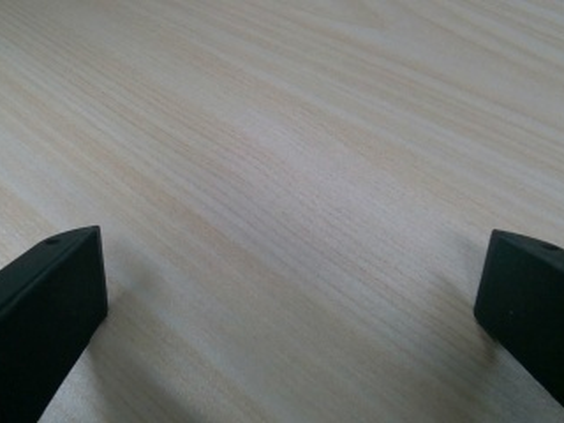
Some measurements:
viewer distance to the point at (182, 196):
11 cm.
Distance (the point at (259, 302), the point at (51, 66)):
11 cm.
the point at (103, 351) z-depth:
9 cm.
the point at (51, 66) compared to the point at (259, 302), nearer:
The point at (259, 302).
camera depth of the point at (480, 349):
10 cm.
